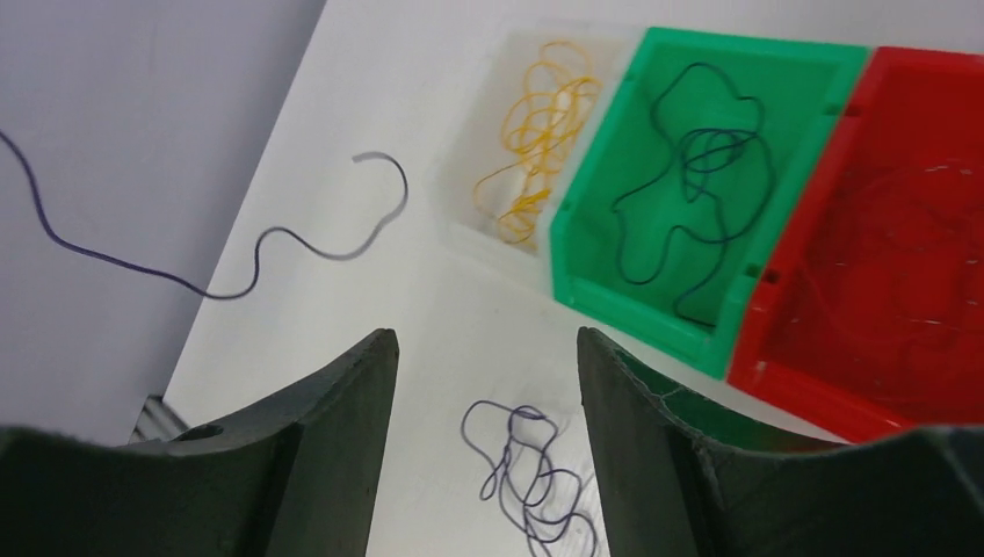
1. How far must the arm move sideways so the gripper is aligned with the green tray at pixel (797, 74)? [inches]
From here, 6.6 inches right.
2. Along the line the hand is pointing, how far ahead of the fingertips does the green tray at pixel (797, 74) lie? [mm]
About 173 millimeters along the axis.
